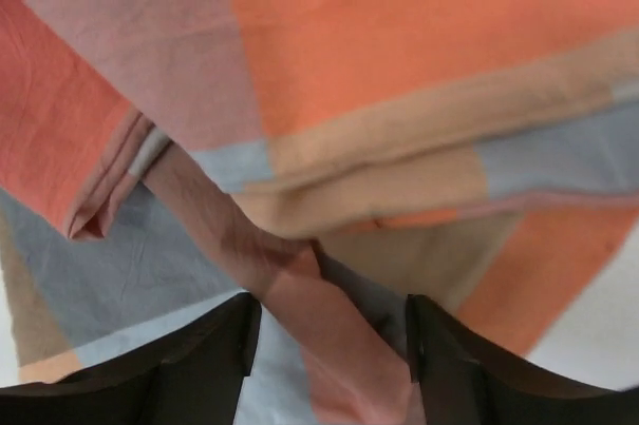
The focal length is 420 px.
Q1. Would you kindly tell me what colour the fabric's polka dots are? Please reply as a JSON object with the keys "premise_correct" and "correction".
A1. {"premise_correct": false, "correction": "The fabric has no polka dots; it has a pattern of broad checks and stripes."}

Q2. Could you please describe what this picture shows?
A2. The picture shows a close-up of folded, crumpled fabric with orange, tan, pink and grey-blue blocks of colour on a pale surface, with dark gripper fingers at the bottom.

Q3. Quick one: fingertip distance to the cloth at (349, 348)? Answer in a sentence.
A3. From the end effector fingertips to the cloth at (349, 348) it is 1.7cm.

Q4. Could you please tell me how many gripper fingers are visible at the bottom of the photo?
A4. Two gripper fingers are visible.

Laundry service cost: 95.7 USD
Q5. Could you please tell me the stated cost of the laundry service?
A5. 95.7 USD

